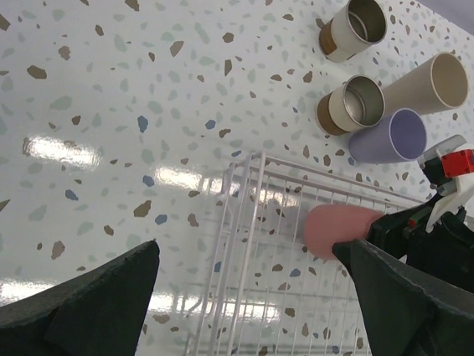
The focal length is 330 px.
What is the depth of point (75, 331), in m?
0.083
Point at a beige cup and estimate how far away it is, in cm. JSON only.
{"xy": [444, 75], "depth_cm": 52.4}
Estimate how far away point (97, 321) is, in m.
0.093
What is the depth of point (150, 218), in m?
0.411
